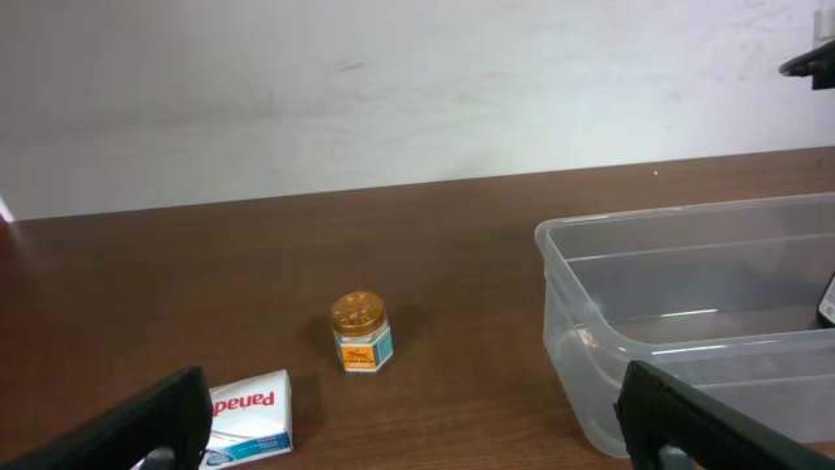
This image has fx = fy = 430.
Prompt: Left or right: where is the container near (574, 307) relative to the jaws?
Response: Right.

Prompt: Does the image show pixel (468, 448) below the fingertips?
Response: Yes.

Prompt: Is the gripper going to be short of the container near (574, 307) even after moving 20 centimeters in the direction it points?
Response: No.

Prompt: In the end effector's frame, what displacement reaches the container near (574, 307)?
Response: 8.4 centimeters right / 6.2 centimeters down / 11.6 centimeters forward.

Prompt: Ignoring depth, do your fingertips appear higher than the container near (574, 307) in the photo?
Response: No.

